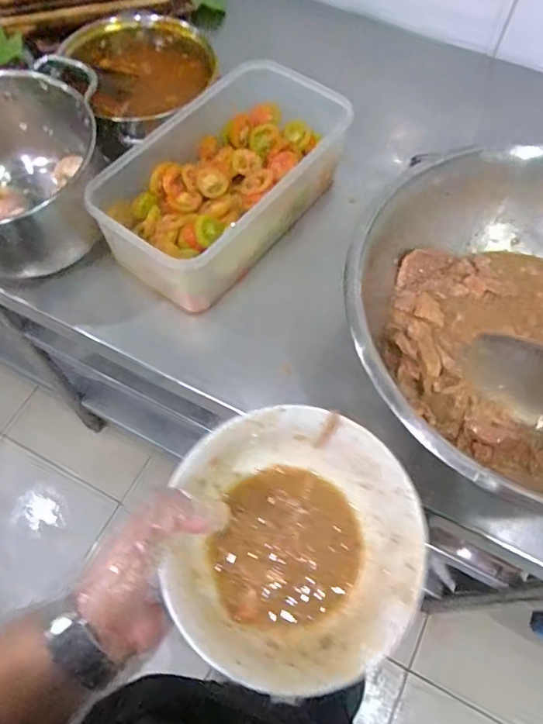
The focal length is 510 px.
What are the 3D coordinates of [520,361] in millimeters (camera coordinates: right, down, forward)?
(154, 0, 318)

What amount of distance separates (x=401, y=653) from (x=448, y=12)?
135.1 centimetres

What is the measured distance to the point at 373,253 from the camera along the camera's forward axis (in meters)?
0.489

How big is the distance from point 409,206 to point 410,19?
629 millimetres

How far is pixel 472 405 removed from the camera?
0.480 m

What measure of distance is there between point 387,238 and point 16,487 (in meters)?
1.436

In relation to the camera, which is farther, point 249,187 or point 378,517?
point 249,187

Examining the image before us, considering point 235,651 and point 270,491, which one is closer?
point 235,651

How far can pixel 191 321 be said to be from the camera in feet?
1.913

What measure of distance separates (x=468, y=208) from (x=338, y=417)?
332 millimetres

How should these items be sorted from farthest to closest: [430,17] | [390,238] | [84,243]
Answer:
1. [430,17]
2. [84,243]
3. [390,238]

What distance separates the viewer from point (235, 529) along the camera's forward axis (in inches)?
14.70

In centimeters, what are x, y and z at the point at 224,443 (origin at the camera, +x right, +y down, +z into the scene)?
(-3.2, 5.6, 35.3)

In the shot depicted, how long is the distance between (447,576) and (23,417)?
4.055ft

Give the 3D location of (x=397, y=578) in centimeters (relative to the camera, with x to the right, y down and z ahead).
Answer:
(8.3, 14.3, 33.9)

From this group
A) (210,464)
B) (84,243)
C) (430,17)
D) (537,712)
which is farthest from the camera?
(537,712)

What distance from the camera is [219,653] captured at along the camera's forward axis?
0.303 metres

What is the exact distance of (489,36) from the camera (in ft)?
2.849

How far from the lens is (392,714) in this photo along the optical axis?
1197mm

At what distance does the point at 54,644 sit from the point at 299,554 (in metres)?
0.167

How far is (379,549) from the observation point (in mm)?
368

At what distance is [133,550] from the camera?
29.2 cm

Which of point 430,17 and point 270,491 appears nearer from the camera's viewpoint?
point 270,491
